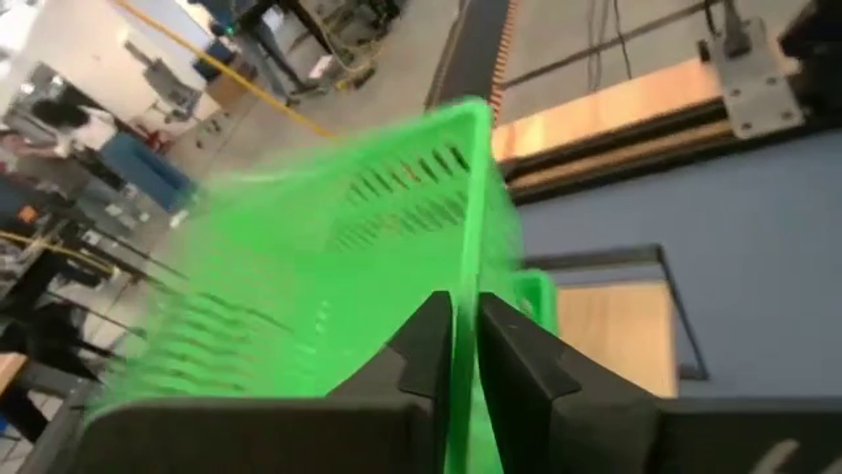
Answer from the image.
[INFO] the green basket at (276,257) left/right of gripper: Left
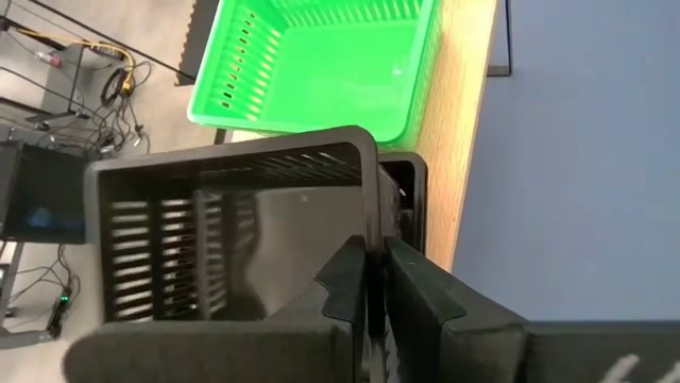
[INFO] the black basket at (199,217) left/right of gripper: Left
